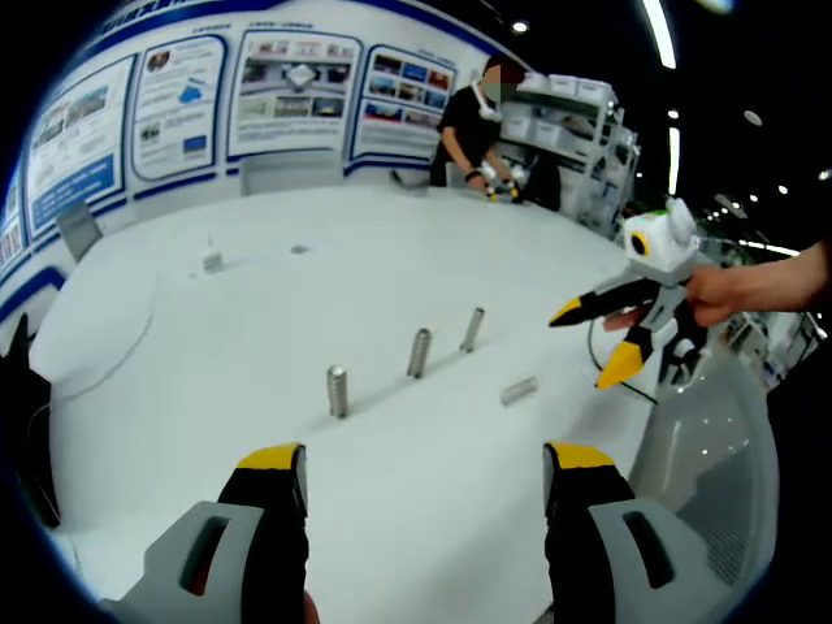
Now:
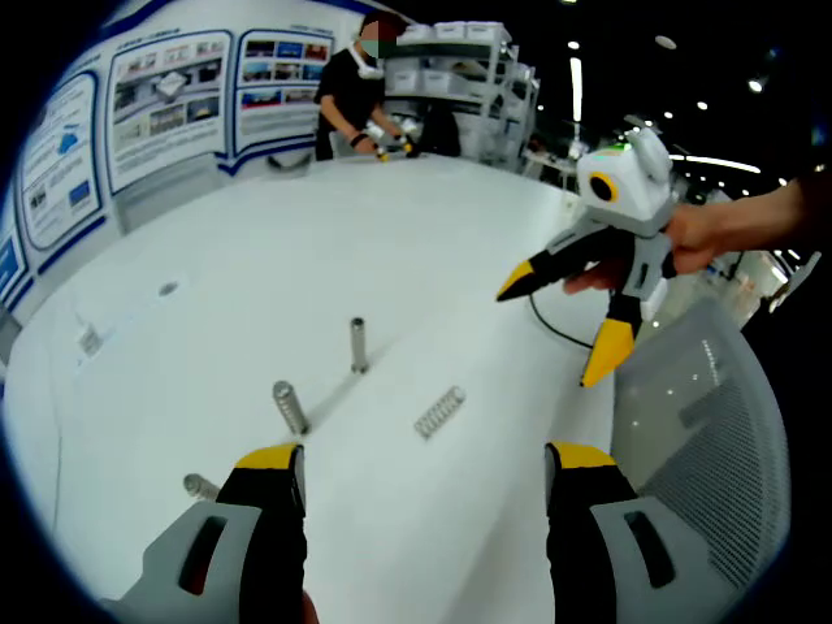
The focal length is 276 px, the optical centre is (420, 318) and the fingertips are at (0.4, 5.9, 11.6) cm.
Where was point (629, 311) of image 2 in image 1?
[642, 339]
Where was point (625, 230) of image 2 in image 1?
[655, 281]
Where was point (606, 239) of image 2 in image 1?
[641, 289]
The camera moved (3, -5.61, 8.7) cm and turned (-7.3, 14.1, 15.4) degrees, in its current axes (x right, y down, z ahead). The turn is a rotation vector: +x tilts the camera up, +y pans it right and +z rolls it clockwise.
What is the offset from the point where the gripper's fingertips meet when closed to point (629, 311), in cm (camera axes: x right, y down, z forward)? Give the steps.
In image 1: (642, 339)
Lens distortion: too large to triangulate
Depth ≈ 14.0 cm
Right of the camera ≈ 13.4 cm
Down from the camera ≈ -0.4 cm
Offset = (right, down, depth) − fingertips = (13.4, -0.4, 14.0) − (0.4, 5.9, 11.6) = (13.0, -6.3, 2.4) cm
If I closed now, would that point be between the fingertips? no
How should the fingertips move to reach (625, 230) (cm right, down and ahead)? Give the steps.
In image 1: (655, 281)
Lens distortion: too large to triangulate
Depth ≈ 17.5 cm
Right of the camera ≈ 17.1 cm
Down from the camera ≈ -7.3 cm
Offset = (right, down, depth) − fingertips = (17.1, -7.3, 17.5) − (0.4, 5.9, 11.6) = (16.7, -13.2, 5.9) cm
If I closed now, would that point be between the fingertips? no
